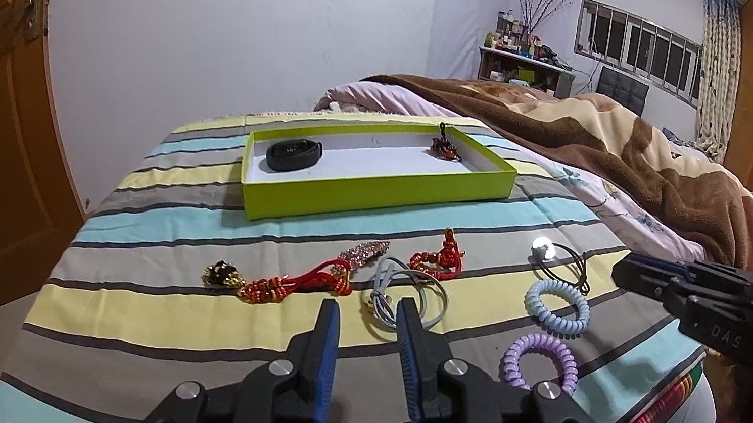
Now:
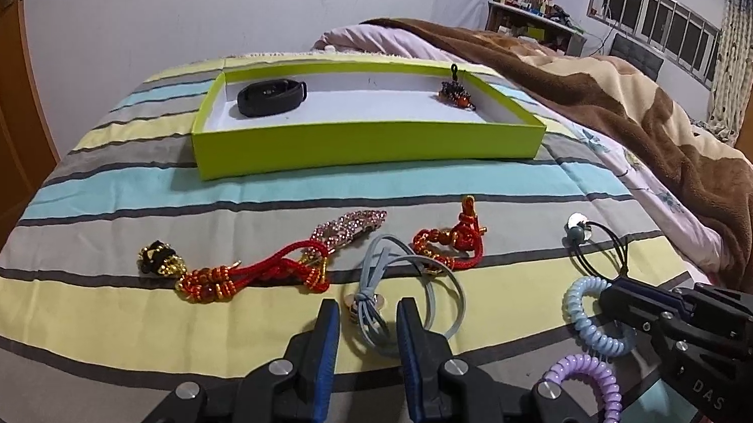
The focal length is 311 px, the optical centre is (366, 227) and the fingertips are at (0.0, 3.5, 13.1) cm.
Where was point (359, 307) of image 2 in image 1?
[374, 301]
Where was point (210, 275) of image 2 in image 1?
[267, 284]
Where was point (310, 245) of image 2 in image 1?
[337, 263]
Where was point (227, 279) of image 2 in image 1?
[280, 286]
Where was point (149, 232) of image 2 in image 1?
[208, 256]
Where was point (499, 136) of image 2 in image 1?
[477, 182]
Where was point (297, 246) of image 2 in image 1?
[329, 263]
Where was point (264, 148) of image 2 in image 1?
[297, 197]
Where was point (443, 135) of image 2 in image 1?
[432, 184]
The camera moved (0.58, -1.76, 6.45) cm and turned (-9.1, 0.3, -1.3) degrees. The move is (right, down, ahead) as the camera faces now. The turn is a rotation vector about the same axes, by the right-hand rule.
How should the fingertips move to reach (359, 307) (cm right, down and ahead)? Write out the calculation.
Match in image 1: (374, 301)
Lens distortion: small
With the camera's turn undone = (374, 301) rotated by (9.1, -0.3, 1.3) degrees = (371, 250)
Shift in y = 250 - 307 = -57 px
Pixels from centre = 250 - 227 = 23 px
Depth = (focal length * move down - pixels from centre * move ahead) / shift = (311 * (-1.76) - 23 * 6.45) / (-57) = (-547.36 - 148.35) / (-57) = -695.71 / (-57) = 12.2 cm
Right of the camera = (x - centre x) * depth / focal length = (359 - 366) * 12.2 / 311 = -0.3 cm
Down from the camera = (y - centre y) * depth / focal length = (307 - 227) * 12.2 / 311 = 3.1 cm
Offset = (right, down, depth) - fingertips = (-0.3, 3.1, 12.2) - (0.0, 3.5, 13.1) = (-0.3, -0.4, -0.9) cm
If I closed now, would that point be between the fingertips? yes
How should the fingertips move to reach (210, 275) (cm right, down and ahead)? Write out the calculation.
Match in image 1: (267, 284)
Lens distortion: too large to triangulate
Depth ≈ 12.6 cm
Right of the camera ≈ -7.0 cm
Down from the camera ≈ 2.2 cm
Offset = (right, down, depth) - fingertips = (-7.0, 2.2, 12.6) - (0.0, 3.5, 13.1) = (-7.0, -1.3, -0.5) cm
If I closed now, would that point be between the fingertips? no
